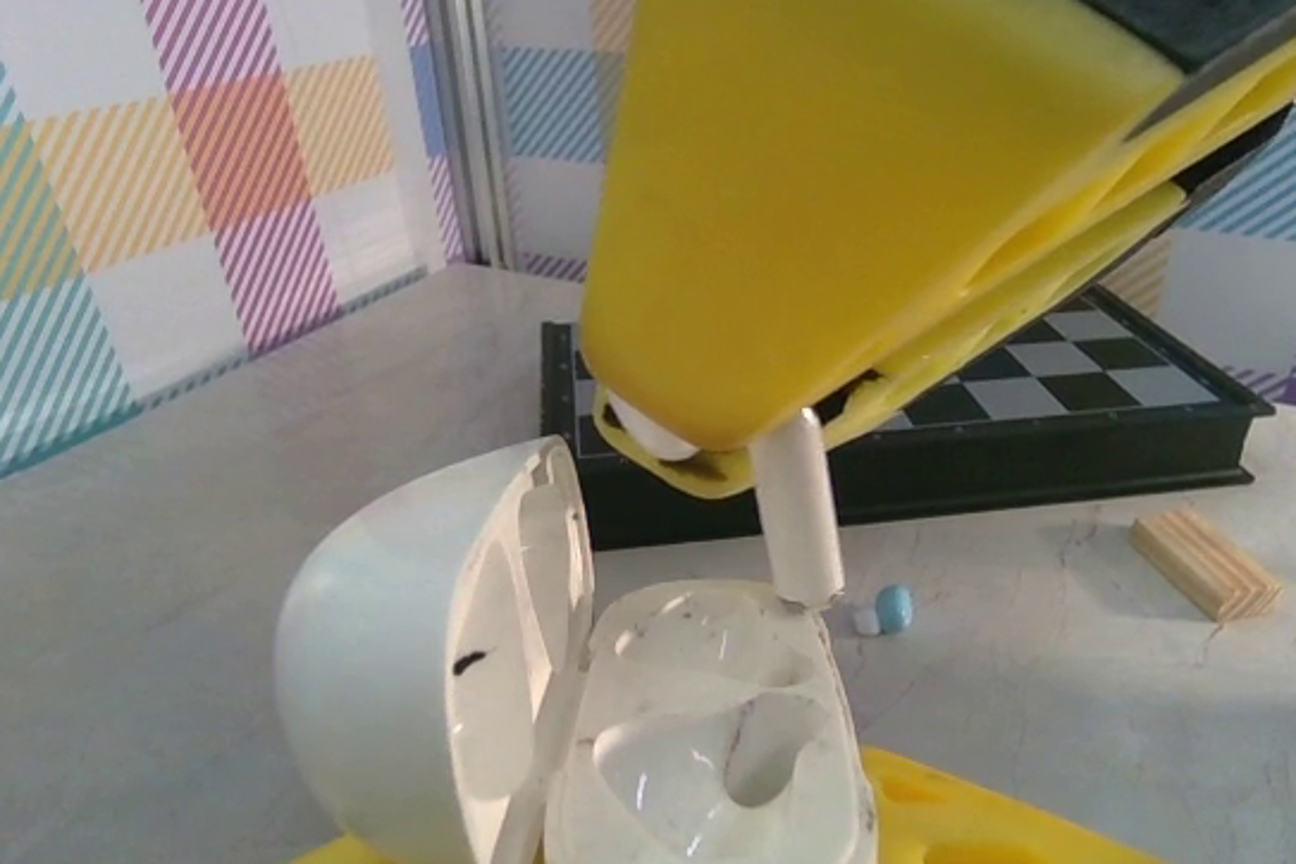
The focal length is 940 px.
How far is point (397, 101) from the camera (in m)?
0.740
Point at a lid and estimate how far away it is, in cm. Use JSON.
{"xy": [437, 619], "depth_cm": 5.3}
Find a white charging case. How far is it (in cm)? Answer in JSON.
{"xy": [702, 834], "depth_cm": 5.7}
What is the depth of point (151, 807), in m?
0.314
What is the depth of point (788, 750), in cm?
6.7
